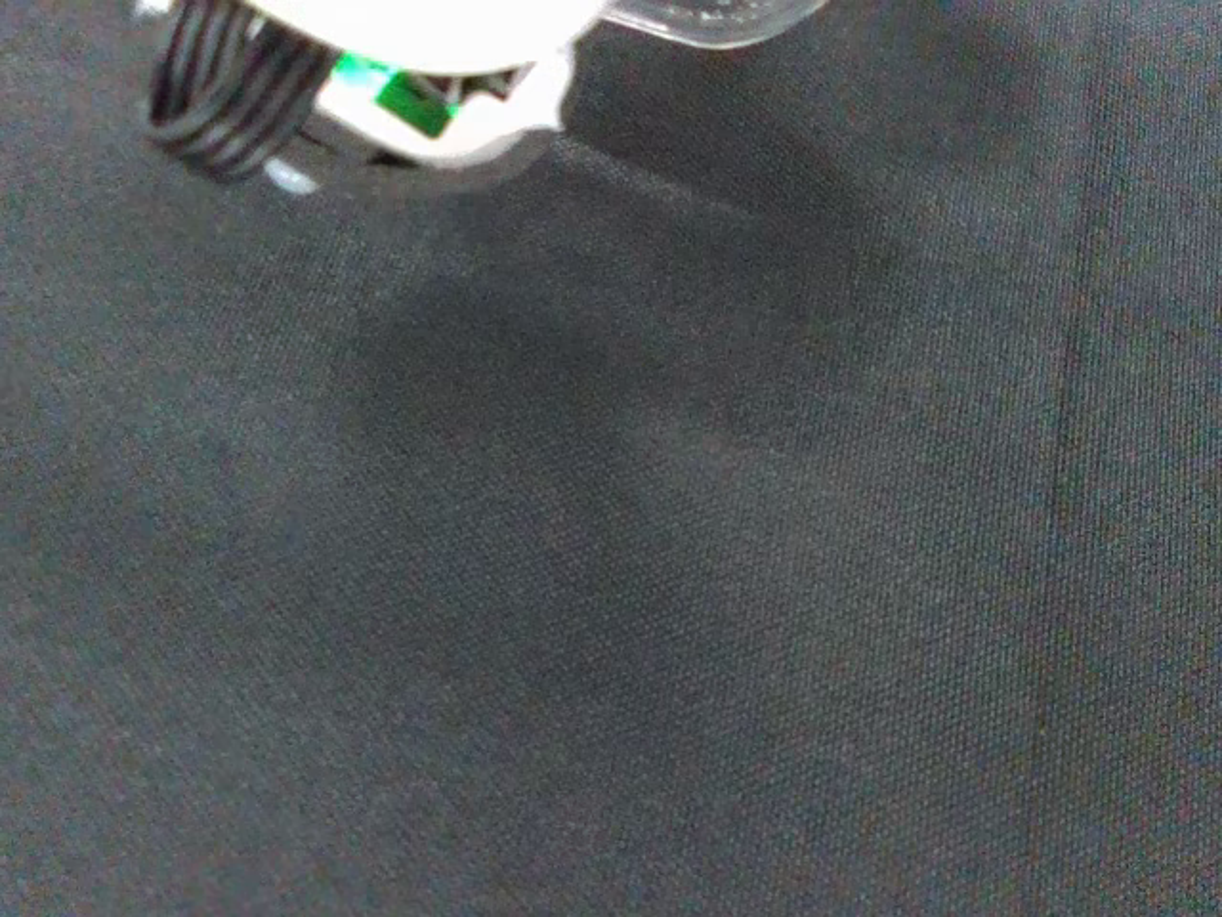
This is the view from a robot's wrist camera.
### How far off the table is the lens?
11.9 cm.

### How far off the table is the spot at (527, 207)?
0.0 cm.

